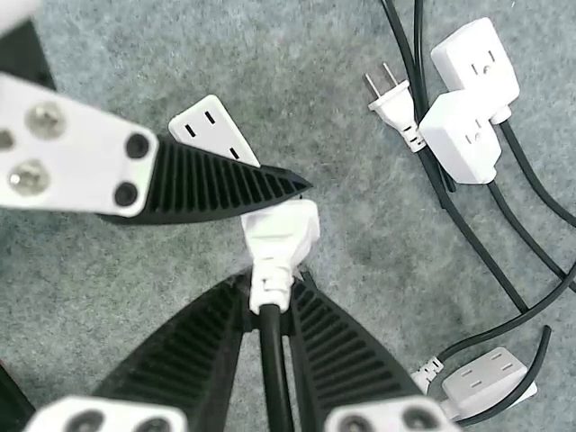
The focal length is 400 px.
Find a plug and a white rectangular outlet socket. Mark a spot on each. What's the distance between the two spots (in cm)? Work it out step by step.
Plug: pixel (471, 60), depth ~ 22.2 cm
White rectangular outlet socket: pixel (204, 126), depth ~ 20.8 cm
Offset across the image ~ 14.7 cm
Depth offset = 22.2 - 20.8 = 1.4 cm
Total distance = sqrt(offset across the image**2 + depth offset**2) = sqrt(14.7**2 + 1.4**2) = 14.8 cm
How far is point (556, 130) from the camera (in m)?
0.26
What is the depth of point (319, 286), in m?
0.25
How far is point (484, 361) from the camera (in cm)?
26.5
